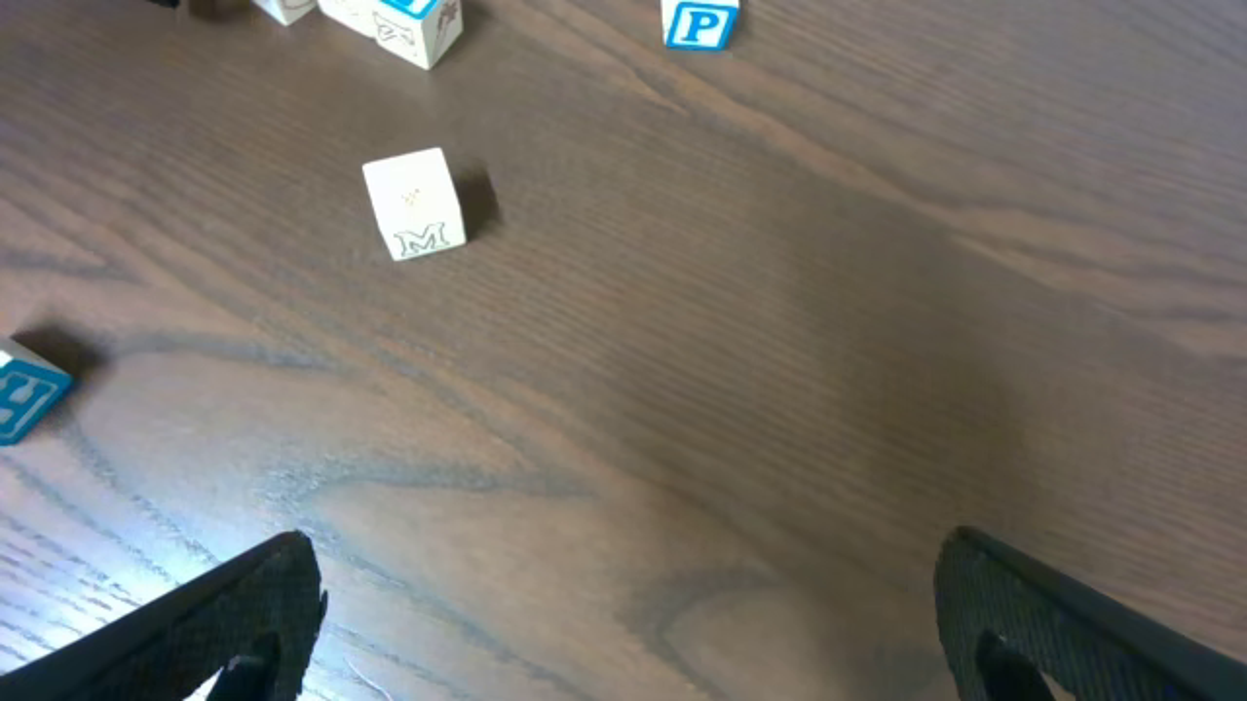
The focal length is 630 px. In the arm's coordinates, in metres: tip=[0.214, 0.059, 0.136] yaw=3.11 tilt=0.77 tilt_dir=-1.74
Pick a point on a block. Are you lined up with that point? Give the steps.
Block: pixel (410, 182)
Spot straight below the gripper: (563, 573)
Gap right in the picture ≈ -0.065 m
Gap up in the picture ≈ 0.138 m
Picture right, in the arm's axes = (cos(yaw), sin(yaw)) = (cos(3.11), sin(3.11)) = (-1.000, 0.032)
Picture up, in the arm's axes = (-sin(yaw), cos(yaw)) = (-0.032, -1.000)
Move = gap right · picture right + gap up · picture up = -0.065 · (-1.000, 0.032) + 0.138 · (-0.032, -1.000) = (0.061, -0.140) m
Target = tip + move = (0.214, 0.059) + (0.061, -0.140) = (0.275, -0.081) m
Distance to move = √(0.061² + (-0.140)²) = 0.153 m
Lined up (within 0.02 m)? 0.153 ≥ 0.02, so no
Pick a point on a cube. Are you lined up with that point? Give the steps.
Cube: pixel (431, 30)
Spot straight below the gripper: (563, 573)
Gap right in the picture ≈ -0.067 m
Gap up in the picture ≈ 0.219 m
Picture right, in the arm's axes = (cos(yaw), sin(yaw)) = (cos(3.11), sin(3.11)) = (-1.000, 0.032)
Picture up, in the arm's axes = (-sin(yaw), cos(yaw)) = (-0.032, -1.000)
Move = gap right · picture right + gap up · picture up = -0.067 · (-1.000, 0.032) + 0.219 · (-0.032, -1.000) = (0.060, -0.221) m
Target = tip + move = (0.214, 0.059) + (0.060, -0.221) = (0.274, -0.162) m
Distance to move = √(0.060² + (-0.221)²) = 0.229 m
Lined up (within 0.02 m)? 0.229 ≥ 0.02, so no
